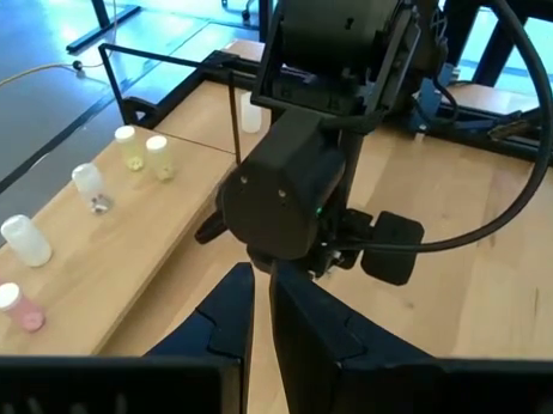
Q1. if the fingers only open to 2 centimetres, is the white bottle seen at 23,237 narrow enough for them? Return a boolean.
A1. False

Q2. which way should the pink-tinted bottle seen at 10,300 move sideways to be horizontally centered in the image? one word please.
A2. Right.

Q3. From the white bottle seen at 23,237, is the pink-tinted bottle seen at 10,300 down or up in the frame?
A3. Down.

